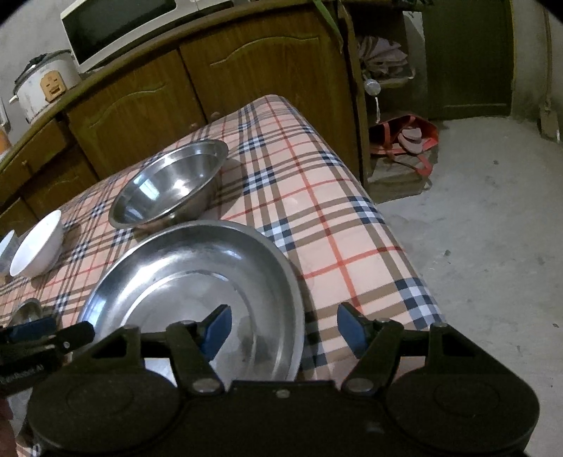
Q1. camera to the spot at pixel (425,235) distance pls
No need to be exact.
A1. approx. 73 centimeters

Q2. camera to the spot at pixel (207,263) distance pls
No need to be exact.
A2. approx. 22 centimeters

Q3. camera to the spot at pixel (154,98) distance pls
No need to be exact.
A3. approx. 51 centimeters

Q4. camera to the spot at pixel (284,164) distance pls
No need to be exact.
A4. approx. 30 centimeters

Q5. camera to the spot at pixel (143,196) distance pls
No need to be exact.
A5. approx. 32 centimeters

